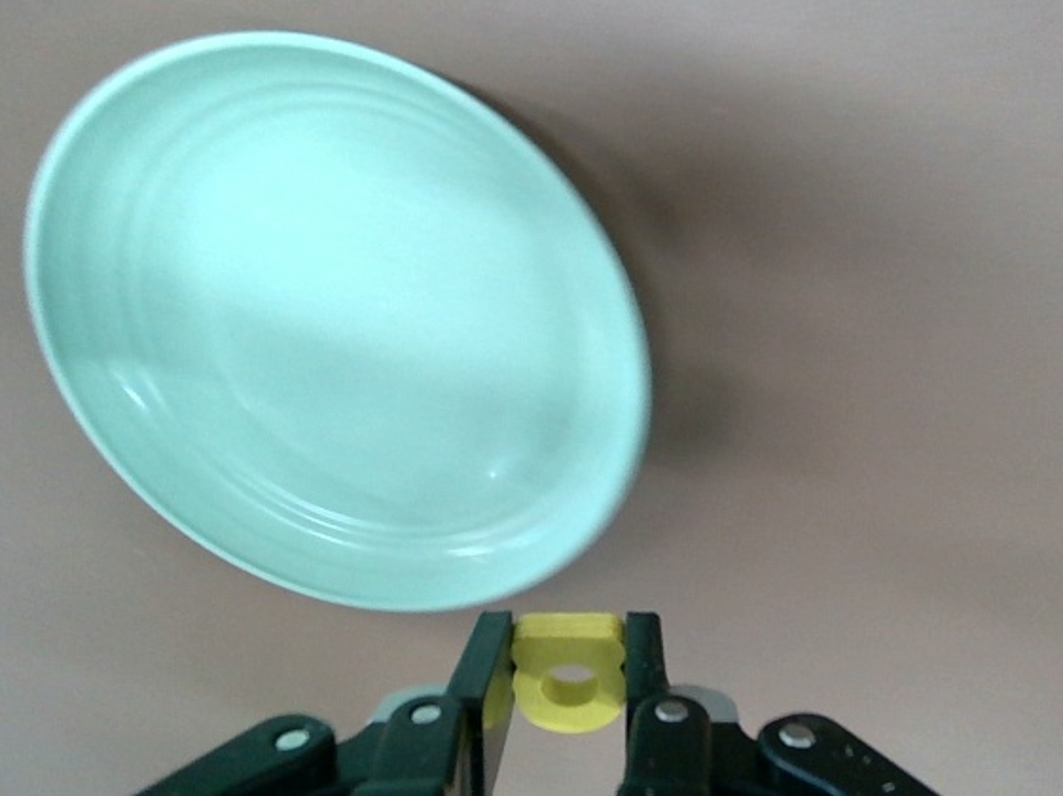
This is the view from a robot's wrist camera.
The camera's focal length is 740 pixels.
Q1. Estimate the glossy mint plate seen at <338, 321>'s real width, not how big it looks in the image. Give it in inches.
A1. 7.7 inches

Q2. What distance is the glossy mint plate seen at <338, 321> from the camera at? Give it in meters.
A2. 0.246 meters

